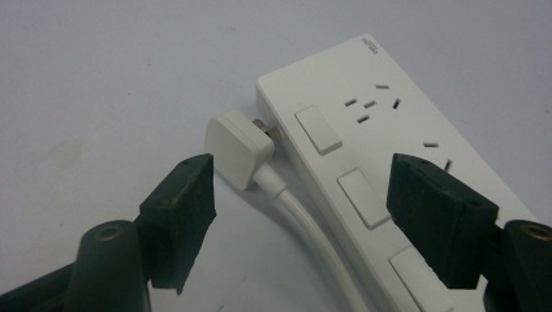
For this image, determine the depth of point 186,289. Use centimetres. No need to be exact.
15
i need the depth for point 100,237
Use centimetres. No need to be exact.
6
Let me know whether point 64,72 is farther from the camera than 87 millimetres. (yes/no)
yes
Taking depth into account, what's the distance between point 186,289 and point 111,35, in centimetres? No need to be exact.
20
